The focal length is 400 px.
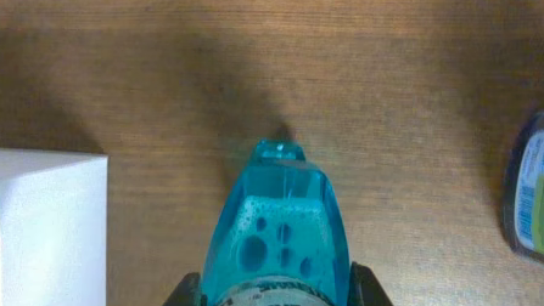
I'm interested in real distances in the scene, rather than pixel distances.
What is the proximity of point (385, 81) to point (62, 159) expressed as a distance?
0.179 metres

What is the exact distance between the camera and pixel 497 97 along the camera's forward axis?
219mm

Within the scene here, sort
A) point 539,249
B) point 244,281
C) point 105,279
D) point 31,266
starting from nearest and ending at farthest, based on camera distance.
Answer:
point 244,281
point 31,266
point 539,249
point 105,279

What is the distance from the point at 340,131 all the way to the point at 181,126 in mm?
91

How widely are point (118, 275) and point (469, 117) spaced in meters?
0.224

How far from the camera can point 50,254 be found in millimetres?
176

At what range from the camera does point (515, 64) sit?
0.217m

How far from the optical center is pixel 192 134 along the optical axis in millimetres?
228

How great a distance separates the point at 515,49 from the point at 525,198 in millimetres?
80

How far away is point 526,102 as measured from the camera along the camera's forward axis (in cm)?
21.8

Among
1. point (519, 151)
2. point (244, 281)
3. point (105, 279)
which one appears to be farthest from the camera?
point (105, 279)

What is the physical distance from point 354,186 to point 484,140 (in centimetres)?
7.5

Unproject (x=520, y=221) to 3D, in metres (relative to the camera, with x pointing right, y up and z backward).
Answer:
(0.125, -0.035, -0.204)

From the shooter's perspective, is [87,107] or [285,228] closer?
[285,228]

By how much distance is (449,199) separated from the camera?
0.737 ft

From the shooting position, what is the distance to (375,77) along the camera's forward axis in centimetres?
22.0

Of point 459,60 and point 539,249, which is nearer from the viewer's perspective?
point 539,249

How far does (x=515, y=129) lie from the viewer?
0.219m

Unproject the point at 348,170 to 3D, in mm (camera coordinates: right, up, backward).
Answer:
(43, -10, -226)

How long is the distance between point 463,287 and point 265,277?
7.44 inches

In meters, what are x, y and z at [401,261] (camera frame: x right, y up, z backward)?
(0.073, -0.062, -0.229)

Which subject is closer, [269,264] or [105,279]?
[269,264]

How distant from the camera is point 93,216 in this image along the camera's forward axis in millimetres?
217
